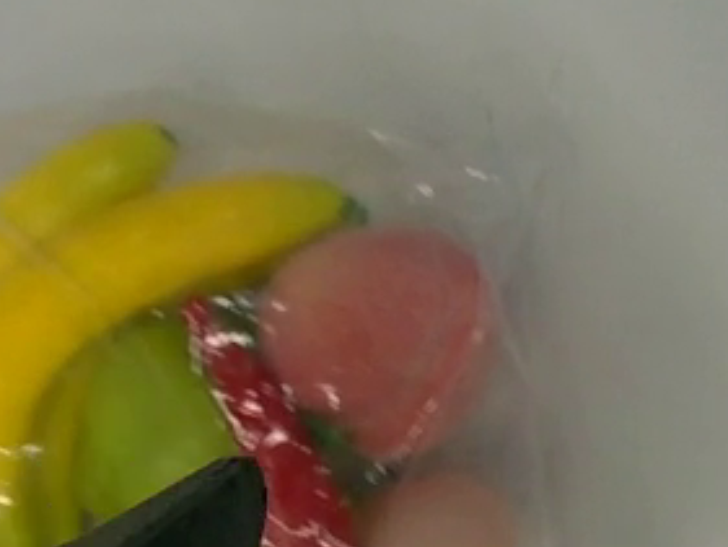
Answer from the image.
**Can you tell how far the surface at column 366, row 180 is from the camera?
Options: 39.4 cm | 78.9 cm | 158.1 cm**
39.4 cm

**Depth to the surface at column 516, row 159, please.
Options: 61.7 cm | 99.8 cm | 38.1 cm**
38.1 cm

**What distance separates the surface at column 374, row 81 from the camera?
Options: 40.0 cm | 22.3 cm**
40.0 cm

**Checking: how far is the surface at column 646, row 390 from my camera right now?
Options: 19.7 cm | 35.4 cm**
35.4 cm

